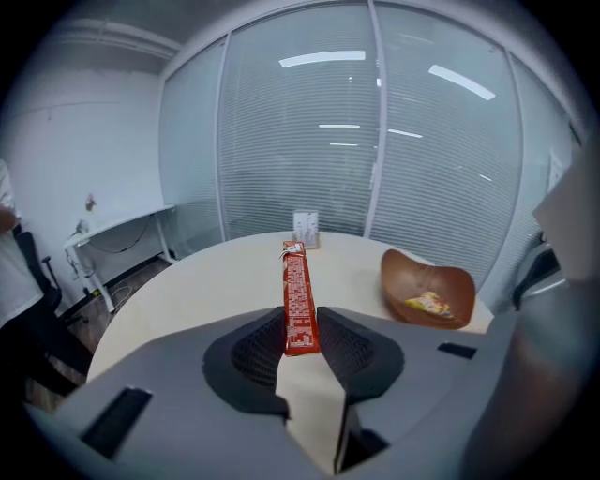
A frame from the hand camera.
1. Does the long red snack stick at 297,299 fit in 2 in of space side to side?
Yes
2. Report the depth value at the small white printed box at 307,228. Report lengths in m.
0.524 m
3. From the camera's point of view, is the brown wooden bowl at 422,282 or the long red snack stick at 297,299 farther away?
The brown wooden bowl
